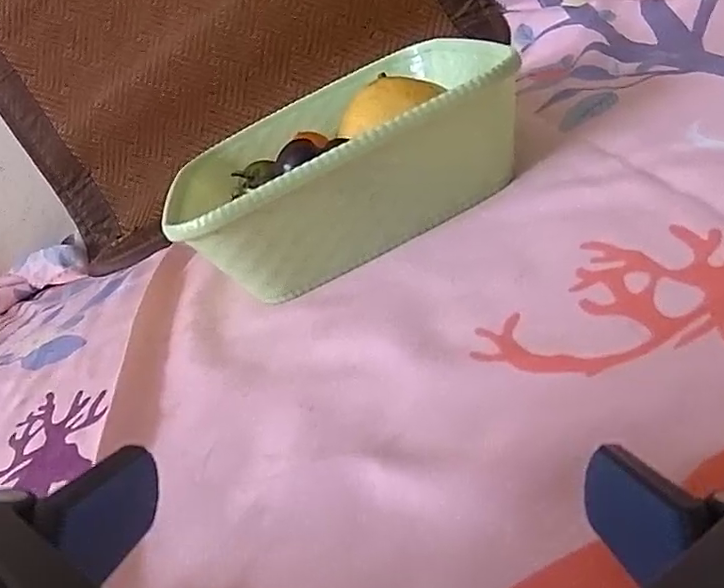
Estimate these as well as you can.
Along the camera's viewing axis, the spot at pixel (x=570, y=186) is 11.6 inches out.
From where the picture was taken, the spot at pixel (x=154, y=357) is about 13.2 inches away.
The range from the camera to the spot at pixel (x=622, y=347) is 8.0 inches.
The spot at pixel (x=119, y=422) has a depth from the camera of 11.5 inches.
